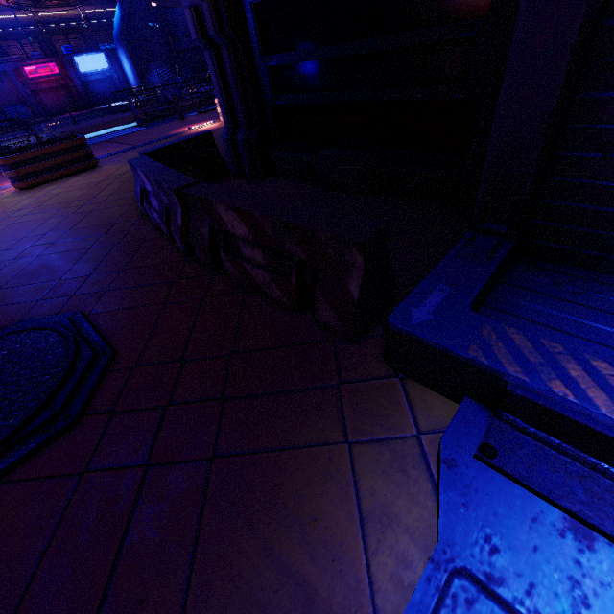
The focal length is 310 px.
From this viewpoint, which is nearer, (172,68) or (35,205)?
(35,205)

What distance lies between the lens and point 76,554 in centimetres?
169

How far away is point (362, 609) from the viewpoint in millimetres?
1374

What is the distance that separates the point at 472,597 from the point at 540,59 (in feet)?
9.69

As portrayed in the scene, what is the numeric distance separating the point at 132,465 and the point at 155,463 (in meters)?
0.16

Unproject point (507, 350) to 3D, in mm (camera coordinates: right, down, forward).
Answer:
(1161, 252, 1773)

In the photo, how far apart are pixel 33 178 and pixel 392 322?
35.5 feet

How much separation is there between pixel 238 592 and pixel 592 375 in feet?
6.81

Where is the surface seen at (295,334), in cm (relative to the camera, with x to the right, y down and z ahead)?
(-10, 24, 274)

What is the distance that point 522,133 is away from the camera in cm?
219

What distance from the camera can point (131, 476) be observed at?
1981 mm

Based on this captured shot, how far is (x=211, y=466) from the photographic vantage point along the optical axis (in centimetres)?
196

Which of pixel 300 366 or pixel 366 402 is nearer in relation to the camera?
pixel 366 402

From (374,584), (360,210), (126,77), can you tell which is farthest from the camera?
(126,77)

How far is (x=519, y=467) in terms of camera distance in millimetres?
1551

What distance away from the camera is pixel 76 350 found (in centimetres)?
283

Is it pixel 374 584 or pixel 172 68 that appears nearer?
pixel 374 584

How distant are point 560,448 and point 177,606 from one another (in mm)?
2060

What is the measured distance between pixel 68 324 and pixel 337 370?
112 inches

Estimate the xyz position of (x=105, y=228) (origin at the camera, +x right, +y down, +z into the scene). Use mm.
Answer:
(-3531, -1367, 5367)

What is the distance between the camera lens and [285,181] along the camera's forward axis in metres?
5.88

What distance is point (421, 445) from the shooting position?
1.87 m

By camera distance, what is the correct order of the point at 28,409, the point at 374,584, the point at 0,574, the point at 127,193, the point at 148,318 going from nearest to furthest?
1. the point at 374,584
2. the point at 0,574
3. the point at 28,409
4. the point at 148,318
5. the point at 127,193
